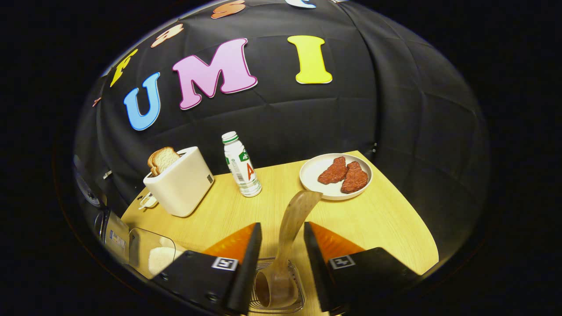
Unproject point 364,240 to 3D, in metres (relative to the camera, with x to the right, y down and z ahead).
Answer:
(0.152, 0.163, 0.185)

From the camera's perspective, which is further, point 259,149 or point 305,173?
point 259,149

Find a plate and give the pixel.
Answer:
(314, 174)

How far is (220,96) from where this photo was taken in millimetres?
480

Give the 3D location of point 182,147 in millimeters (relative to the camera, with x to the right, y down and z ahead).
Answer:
(-476, -78, 560)

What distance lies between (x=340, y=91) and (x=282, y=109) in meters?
0.287

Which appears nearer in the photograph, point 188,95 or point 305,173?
point 305,173

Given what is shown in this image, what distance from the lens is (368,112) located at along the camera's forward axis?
0.571 meters

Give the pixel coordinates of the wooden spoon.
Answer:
(292, 228)

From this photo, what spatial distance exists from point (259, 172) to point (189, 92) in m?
0.502

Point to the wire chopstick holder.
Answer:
(300,299)

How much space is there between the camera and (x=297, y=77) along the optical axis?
0.476 meters

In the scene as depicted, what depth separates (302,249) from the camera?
207 mm

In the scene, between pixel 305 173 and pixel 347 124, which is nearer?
pixel 305 173

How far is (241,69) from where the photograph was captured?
43.6cm

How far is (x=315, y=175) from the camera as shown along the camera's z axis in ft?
1.318

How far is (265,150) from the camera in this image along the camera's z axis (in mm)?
613

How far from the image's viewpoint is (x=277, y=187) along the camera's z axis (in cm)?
40.2

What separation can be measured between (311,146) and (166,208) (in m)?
0.645

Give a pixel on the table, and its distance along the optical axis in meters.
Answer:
[386,219], 0.205 meters

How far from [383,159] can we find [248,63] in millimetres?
864

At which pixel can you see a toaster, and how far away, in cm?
(178, 187), 30.7 cm

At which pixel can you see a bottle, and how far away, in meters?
(240, 164), 0.334 meters
